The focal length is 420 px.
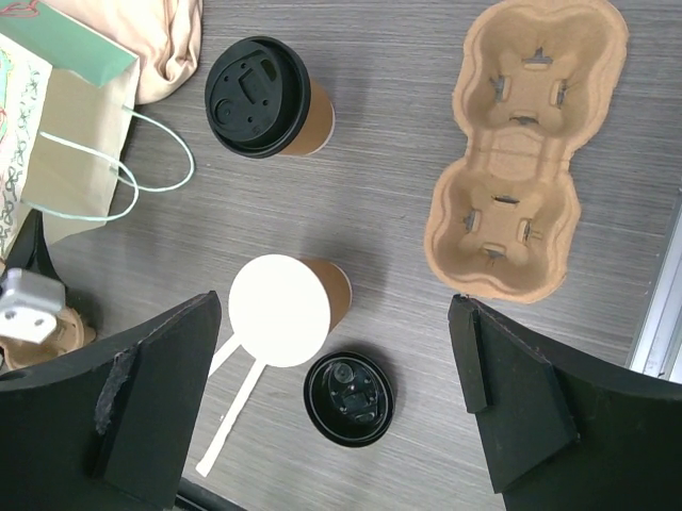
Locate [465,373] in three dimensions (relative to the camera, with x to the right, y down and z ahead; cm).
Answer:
(4.1, 4.0, 14.1)

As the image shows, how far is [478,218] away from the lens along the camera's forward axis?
34.5 cm

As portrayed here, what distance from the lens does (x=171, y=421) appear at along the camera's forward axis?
10.9 cm

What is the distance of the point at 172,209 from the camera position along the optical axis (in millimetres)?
469

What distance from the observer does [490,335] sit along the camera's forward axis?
4.54 inches

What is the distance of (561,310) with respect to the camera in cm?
33.4

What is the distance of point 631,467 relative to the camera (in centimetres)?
6.1

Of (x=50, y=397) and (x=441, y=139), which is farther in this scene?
(x=441, y=139)

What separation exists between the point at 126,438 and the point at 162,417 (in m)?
0.017

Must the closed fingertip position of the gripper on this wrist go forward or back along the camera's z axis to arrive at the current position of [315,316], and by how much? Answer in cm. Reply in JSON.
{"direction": "forward", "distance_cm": 16.4}

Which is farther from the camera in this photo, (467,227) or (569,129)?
(467,227)

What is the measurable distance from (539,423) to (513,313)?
27.9cm

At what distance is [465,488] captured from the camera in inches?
14.74

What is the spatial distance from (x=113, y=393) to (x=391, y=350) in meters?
0.325

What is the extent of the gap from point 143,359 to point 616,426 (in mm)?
92

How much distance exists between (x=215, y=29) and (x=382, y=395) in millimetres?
402

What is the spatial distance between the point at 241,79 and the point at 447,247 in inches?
7.97

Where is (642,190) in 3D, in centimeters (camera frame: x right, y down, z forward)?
(22.3, -4.8, 30.7)

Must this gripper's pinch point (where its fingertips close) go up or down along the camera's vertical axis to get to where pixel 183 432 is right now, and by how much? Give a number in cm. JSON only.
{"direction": "down", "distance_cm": 3.3}

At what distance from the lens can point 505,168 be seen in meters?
0.300

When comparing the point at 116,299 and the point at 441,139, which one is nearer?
the point at 441,139

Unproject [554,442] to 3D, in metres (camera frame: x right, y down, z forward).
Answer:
(0.041, 0.036, 0.080)

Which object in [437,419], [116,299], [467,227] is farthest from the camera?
[116,299]

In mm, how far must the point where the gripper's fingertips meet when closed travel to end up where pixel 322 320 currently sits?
166

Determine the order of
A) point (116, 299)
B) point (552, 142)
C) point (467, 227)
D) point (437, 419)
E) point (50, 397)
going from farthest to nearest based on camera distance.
1. point (116, 299)
2. point (437, 419)
3. point (467, 227)
4. point (552, 142)
5. point (50, 397)

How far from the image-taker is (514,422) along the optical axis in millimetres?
100

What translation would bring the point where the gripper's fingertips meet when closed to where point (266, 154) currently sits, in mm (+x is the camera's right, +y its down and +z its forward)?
(-54, -93, 165)
